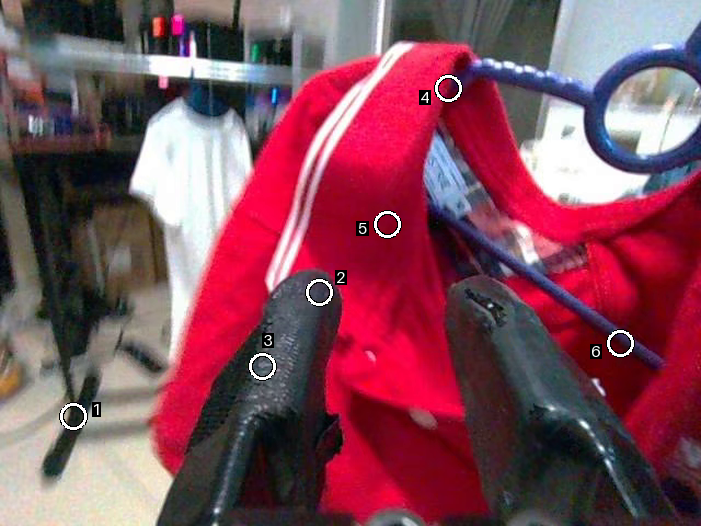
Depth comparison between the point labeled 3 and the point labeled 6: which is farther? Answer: the point labeled 6
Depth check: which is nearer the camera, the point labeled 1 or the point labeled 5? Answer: the point labeled 5
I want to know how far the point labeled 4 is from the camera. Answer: 21.2 cm
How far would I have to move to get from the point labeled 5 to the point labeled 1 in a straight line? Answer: 116.9 cm
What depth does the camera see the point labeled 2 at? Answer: 8.4 cm
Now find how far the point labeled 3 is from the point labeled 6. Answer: 19.3 cm
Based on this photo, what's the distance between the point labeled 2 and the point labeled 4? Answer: 16.4 cm
